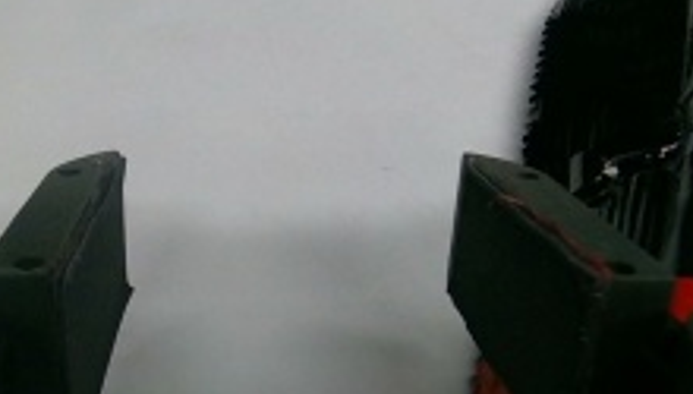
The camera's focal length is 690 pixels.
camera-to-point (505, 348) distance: 8.6 centimetres
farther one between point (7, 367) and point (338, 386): point (338, 386)
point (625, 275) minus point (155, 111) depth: -7.1 centimetres
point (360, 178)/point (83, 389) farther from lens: point (360, 178)
